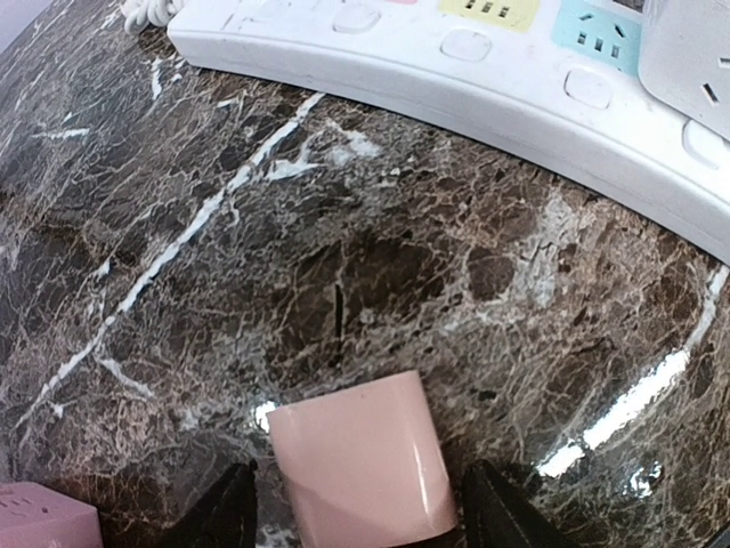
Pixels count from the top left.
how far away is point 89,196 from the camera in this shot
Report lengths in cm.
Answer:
16.9 cm
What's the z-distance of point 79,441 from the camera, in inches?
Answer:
5.2 in
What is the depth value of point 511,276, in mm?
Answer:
116 mm
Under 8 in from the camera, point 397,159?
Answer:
Yes
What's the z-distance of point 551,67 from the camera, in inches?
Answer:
4.0 in
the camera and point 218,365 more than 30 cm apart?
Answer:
No
